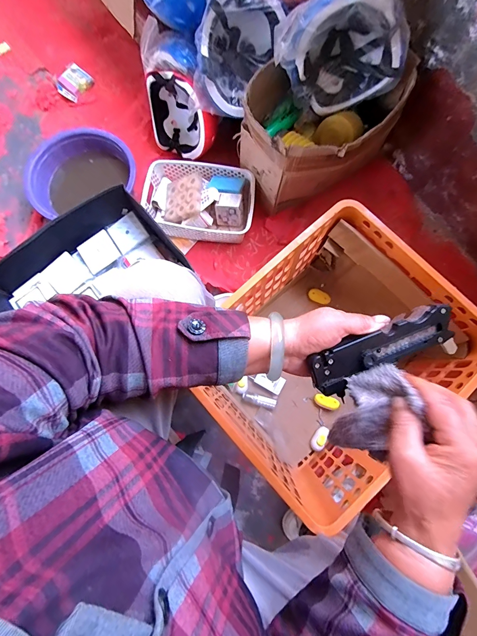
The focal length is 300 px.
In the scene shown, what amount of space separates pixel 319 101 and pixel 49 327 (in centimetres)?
79.0

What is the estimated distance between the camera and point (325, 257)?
2.466 ft

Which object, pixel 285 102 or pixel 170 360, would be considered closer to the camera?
pixel 170 360

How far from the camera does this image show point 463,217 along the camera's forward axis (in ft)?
2.62

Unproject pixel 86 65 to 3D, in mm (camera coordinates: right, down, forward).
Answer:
(-534, -890, 1051)

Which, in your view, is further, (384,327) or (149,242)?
(149,242)

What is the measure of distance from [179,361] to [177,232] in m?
0.65

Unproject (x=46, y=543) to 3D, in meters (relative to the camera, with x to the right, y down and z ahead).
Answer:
(-0.110, 0.130, 0.172)

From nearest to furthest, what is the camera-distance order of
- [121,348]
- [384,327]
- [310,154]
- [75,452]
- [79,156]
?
[75,452]
[121,348]
[384,327]
[310,154]
[79,156]

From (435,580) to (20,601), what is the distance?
274 millimetres

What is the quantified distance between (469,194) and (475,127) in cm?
16.7

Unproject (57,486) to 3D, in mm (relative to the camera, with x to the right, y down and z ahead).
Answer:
(-113, 105, 186)

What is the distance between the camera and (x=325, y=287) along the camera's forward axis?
0.83m

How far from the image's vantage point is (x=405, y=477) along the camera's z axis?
235 millimetres

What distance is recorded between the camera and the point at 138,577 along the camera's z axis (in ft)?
0.65

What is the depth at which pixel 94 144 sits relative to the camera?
83.0cm

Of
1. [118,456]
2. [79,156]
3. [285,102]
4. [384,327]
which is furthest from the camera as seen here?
[79,156]

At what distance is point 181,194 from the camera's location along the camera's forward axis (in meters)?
0.83

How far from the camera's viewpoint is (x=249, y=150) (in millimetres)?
763

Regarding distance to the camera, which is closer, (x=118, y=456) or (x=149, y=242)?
(x=118, y=456)

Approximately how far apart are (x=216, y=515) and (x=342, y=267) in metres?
0.62

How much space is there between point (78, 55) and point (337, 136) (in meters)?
0.98

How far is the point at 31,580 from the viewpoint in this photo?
15.2 cm
